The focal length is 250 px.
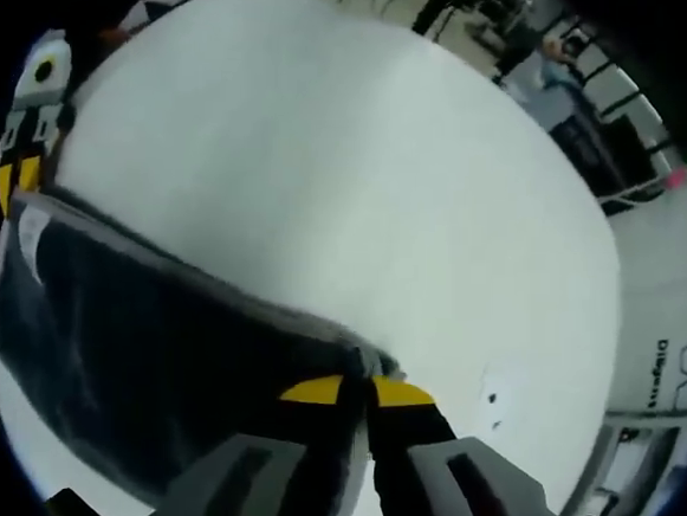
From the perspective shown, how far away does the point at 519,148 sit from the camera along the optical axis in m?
0.275

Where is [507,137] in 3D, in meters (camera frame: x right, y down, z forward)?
(0.231, -0.172, 0.269)

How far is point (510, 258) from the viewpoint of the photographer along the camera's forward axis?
0.212 metres

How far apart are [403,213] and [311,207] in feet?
0.230

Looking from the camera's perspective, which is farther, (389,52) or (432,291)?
(389,52)

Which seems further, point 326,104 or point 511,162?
point 511,162

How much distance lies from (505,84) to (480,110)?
7.218ft

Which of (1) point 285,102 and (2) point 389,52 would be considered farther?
(2) point 389,52

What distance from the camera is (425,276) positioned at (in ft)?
0.585

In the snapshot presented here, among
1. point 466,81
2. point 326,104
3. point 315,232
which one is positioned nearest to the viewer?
point 315,232

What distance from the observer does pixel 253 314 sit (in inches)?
4.84

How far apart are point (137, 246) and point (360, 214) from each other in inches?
6.03

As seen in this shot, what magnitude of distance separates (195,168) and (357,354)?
162 millimetres

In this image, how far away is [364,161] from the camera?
0.186m

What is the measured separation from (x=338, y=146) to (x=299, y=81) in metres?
0.087

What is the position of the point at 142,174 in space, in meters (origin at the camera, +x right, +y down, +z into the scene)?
(-0.151, -0.063, 0.135)

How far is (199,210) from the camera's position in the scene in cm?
14.4

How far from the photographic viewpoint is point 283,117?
6.94 inches

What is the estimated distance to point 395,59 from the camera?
24.0 cm

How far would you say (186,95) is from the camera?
157 millimetres

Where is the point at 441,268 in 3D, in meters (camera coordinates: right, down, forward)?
(0.076, 0.008, 0.184)

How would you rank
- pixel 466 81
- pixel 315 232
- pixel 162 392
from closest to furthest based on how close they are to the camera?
pixel 162 392, pixel 315 232, pixel 466 81

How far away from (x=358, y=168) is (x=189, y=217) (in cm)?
12.7
